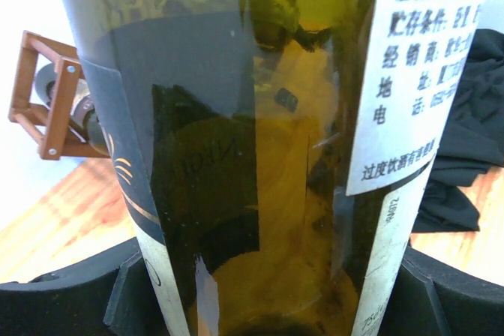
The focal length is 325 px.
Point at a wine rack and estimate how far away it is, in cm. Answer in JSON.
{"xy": [63, 104], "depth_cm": 37.7}
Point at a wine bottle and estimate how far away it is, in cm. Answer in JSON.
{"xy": [273, 188], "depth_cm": 5.8}
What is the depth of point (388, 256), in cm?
7.2
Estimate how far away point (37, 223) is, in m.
0.538
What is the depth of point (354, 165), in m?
0.055
